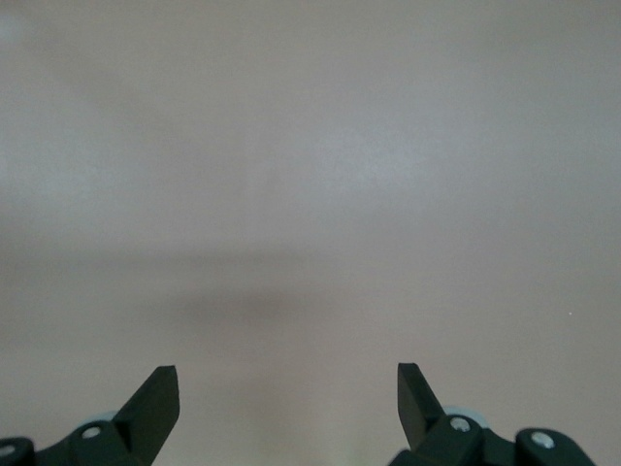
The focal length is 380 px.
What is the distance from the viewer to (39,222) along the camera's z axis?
67.0 cm

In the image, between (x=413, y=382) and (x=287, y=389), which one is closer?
(x=413, y=382)

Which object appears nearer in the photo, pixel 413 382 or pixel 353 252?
pixel 413 382

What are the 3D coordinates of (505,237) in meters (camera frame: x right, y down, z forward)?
(0.334, 0.005, 0.650)

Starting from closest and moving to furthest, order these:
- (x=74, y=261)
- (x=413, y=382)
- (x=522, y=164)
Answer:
(x=413, y=382)
(x=522, y=164)
(x=74, y=261)

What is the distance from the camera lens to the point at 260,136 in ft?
2.110

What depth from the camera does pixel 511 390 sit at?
68.0cm

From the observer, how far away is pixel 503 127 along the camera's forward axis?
63.0 centimetres

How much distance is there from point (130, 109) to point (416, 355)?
66.7 centimetres

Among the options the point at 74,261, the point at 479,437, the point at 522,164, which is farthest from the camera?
the point at 74,261

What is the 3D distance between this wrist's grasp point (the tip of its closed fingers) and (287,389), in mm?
576

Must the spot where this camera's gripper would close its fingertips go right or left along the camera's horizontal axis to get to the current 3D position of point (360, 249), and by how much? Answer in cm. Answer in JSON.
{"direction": "right", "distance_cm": 9.4}

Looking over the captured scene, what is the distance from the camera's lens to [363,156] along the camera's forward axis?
2.108ft

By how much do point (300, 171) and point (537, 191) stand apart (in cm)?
40.8

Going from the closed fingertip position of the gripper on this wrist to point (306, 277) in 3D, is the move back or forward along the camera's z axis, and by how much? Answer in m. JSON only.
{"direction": "forward", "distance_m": 0.504}

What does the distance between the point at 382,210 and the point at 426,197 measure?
7.8 cm

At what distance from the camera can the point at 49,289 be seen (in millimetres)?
683

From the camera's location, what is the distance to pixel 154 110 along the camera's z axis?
64.4 cm

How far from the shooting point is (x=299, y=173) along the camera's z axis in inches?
25.53

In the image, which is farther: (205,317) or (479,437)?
(205,317)

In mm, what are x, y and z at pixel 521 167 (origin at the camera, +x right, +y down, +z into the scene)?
(356, -114, 636)

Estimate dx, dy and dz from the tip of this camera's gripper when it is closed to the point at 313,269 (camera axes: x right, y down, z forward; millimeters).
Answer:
(12, 2, 502)

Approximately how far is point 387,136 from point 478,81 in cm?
17.6

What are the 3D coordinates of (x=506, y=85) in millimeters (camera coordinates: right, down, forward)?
(322, -248, 622)

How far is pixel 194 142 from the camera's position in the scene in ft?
2.124

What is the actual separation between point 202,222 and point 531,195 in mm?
573

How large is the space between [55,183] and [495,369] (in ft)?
2.813
